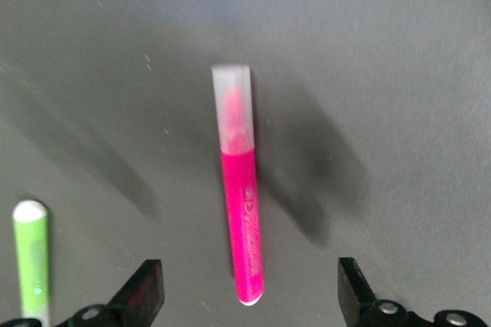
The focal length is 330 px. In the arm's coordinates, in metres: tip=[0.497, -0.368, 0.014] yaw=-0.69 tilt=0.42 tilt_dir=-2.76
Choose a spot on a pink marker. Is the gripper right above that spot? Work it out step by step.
Pink marker: at (239, 206)
Going straight down, the gripper lands at: (258, 261)
Gap right in the image ≈ -0.007 m
Gap up in the image ≈ 0.037 m
Image right, in the arm's axes = (cos(yaw), sin(yaw)) = (cos(-0.69), sin(-0.69)) = (0.771, -0.637)
Image up, in the arm's axes = (-sin(yaw), cos(yaw)) = (0.637, 0.771)
Move = gap right * image right + gap up * image up = -0.007 * (0.771, -0.637) + 0.037 * (0.637, 0.771) = (0.018, 0.033) m
Target = tip + move = (0.497, -0.368) + (0.018, 0.033) = (0.515, -0.335) m
Distance to move = sqrt(0.018^2 + 0.033^2) = 0.038 m
Lined up (within 0.02 m)? 0.038 >= 0.02, so no
